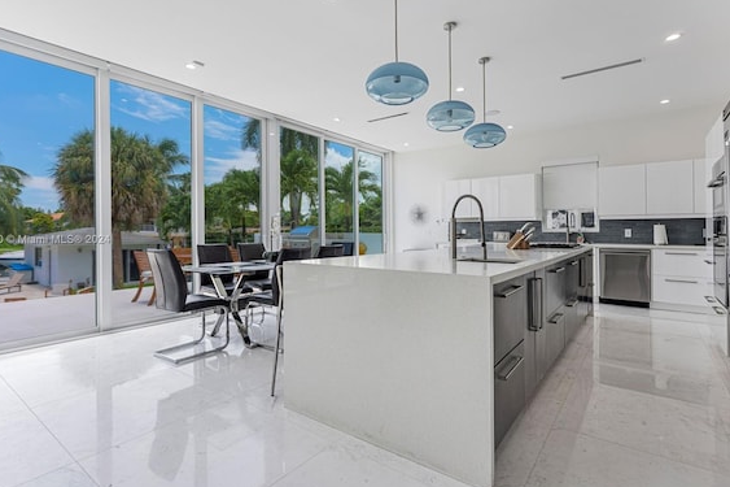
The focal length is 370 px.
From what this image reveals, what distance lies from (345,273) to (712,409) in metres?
2.26

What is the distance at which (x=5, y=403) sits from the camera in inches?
89.1

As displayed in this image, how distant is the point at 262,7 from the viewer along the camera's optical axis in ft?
9.26

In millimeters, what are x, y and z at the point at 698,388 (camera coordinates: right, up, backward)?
(2170, -946, -2470)

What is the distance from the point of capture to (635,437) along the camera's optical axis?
1.90 m

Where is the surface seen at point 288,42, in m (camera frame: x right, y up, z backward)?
(-0.70, 1.82, -3.35)

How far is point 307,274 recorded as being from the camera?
2046 millimetres

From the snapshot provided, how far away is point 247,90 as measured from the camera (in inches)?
177

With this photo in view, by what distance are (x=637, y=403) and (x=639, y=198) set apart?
13.5 feet

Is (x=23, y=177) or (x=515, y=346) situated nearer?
(x=515, y=346)

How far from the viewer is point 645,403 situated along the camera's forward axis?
7.44 feet

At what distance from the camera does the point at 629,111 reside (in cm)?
532

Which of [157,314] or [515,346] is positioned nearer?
[515,346]

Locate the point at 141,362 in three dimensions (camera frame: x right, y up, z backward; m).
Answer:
(-1.80, -0.96, -2.98)

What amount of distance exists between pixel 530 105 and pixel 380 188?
3742 millimetres

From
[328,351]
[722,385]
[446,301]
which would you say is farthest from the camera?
[722,385]

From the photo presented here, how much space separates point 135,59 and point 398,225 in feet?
18.8

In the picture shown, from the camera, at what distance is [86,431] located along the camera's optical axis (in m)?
1.94

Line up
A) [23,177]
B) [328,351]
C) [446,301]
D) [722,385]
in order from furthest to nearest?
[23,177] > [722,385] > [328,351] > [446,301]

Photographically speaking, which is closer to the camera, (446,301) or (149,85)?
(446,301)

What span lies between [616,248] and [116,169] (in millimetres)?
6397

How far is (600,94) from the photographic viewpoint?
4.65 metres

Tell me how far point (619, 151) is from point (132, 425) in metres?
6.83
